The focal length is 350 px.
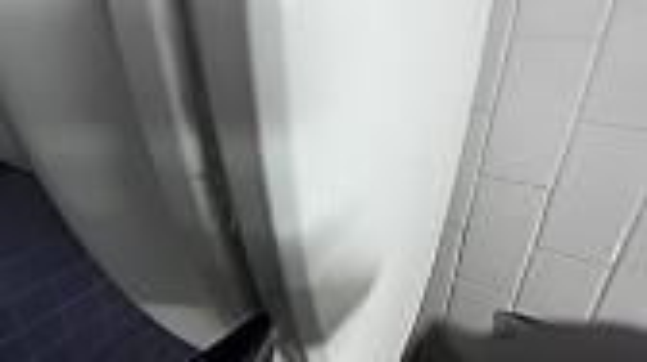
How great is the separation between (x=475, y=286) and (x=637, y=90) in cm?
27.5

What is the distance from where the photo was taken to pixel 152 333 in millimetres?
658

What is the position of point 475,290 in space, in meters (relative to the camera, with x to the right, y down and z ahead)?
(0.208, 0.133, 0.458)

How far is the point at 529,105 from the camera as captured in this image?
363 millimetres

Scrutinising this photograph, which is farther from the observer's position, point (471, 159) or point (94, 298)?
point (94, 298)

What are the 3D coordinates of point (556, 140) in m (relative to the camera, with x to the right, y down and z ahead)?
(0.250, -0.053, 0.361)

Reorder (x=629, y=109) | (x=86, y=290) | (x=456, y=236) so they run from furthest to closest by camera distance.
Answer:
(x=86, y=290)
(x=456, y=236)
(x=629, y=109)

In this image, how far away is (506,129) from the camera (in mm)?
380

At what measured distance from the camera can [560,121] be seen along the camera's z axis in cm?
35.5

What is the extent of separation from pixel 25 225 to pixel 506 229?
60.7 centimetres

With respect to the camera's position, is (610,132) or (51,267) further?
(51,267)

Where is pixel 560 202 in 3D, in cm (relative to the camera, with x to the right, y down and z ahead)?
(26.6, 1.3, 37.8)

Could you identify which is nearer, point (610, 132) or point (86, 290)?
point (610, 132)

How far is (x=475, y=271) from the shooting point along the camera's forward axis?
0.450m

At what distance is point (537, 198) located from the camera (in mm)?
388

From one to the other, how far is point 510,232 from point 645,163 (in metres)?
0.141

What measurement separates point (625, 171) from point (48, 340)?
2.469 feet

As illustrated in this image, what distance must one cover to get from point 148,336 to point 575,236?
2.315 feet

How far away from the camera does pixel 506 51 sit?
36.0 centimetres

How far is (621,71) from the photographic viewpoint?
12.62 inches

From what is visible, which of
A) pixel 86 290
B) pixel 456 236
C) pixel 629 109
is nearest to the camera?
pixel 629 109

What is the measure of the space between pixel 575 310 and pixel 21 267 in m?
0.697

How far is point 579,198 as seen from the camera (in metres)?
0.368
